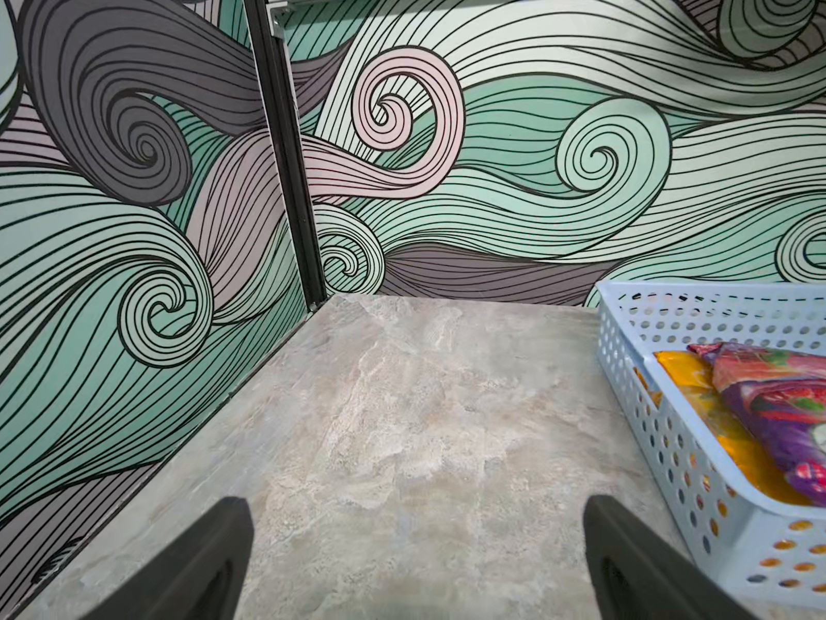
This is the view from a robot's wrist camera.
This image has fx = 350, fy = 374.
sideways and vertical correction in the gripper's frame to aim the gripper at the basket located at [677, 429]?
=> 17.3 cm right and 7.8 cm down
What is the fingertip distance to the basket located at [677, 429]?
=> Approximately 21.9 cm
